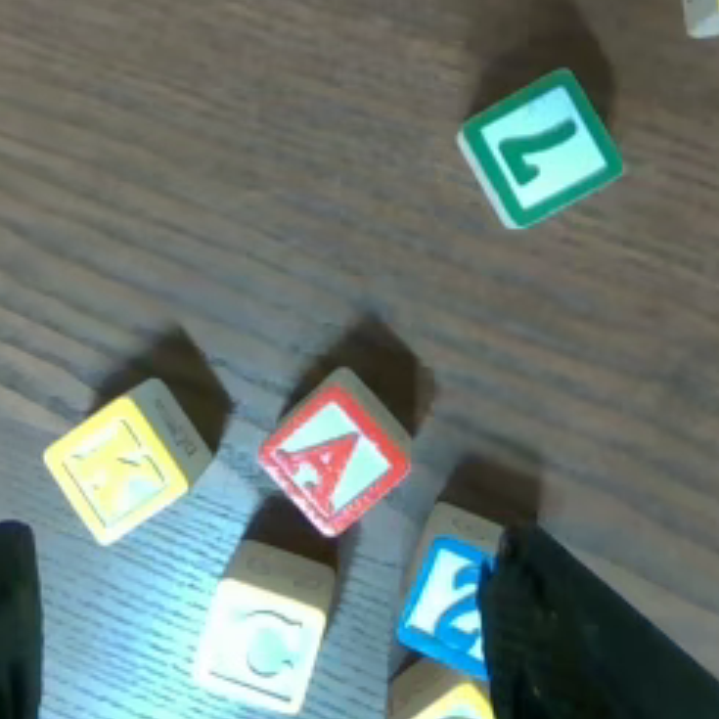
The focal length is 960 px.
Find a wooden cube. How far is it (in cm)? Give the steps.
Position in the image: (262, 635)
Edge pixels: (243, 699), (287, 553)
Apparent size = √((287 - 243)² + (699 - 553)²) = 152 px
Physical size ≈ 3.9 cm
Distance from the camera = focal length · physical size / apparent size = 960 · 3.9 / 152 = 24.6 cm
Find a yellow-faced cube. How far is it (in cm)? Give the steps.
Position in the image: (124, 462)
Edge pixels: (71, 500), (187, 420)
Apparent size = √((187 - 71)² + (500 - 420)²) = 141 px
Physical size ≈ 3.7 cm
Distance from the camera = focal length · physical size / apparent size = 960 · 3.7 / 141 = 25.2 cm
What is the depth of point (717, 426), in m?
0.253
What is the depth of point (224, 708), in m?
0.279
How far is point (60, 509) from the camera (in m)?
0.286
